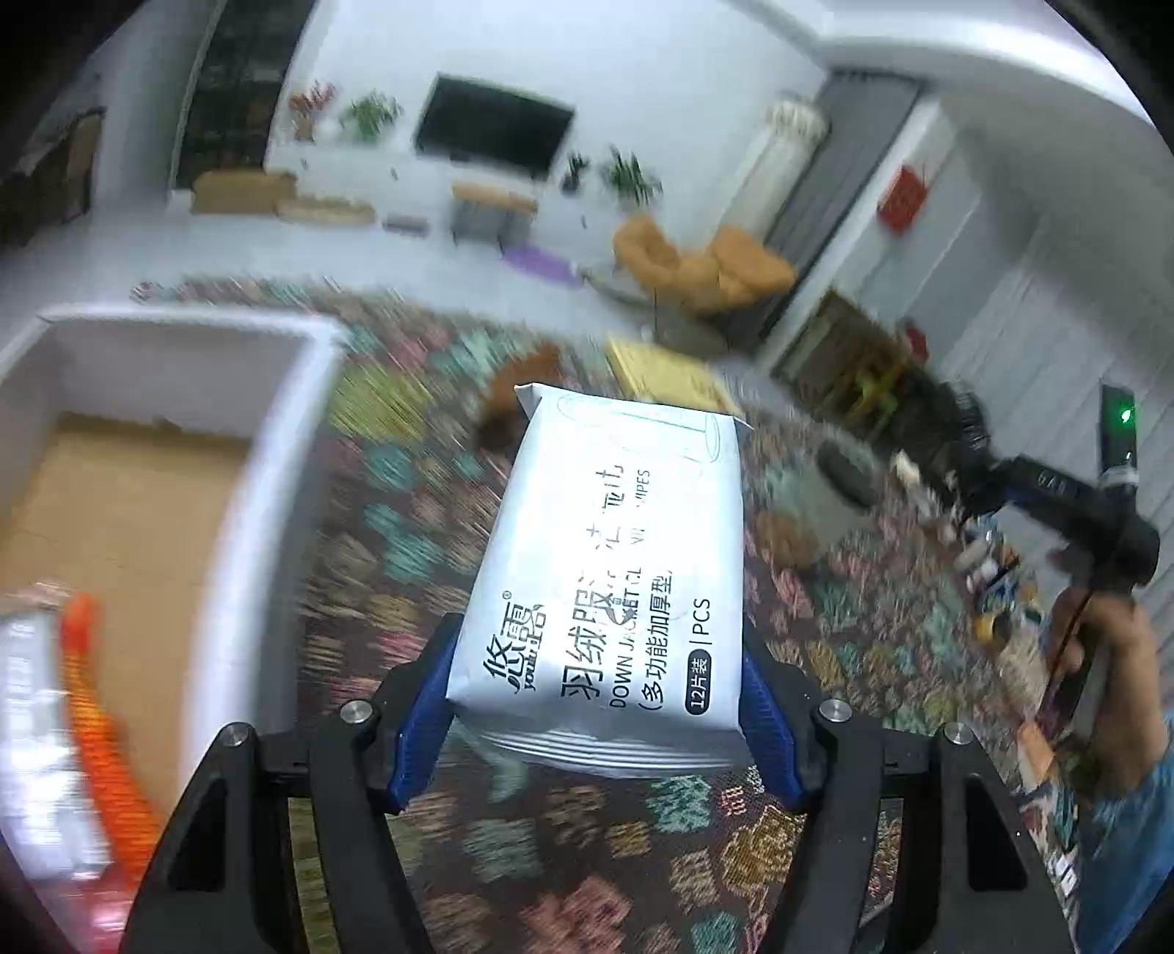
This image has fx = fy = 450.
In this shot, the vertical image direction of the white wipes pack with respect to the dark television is down.
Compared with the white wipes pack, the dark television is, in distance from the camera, farther.
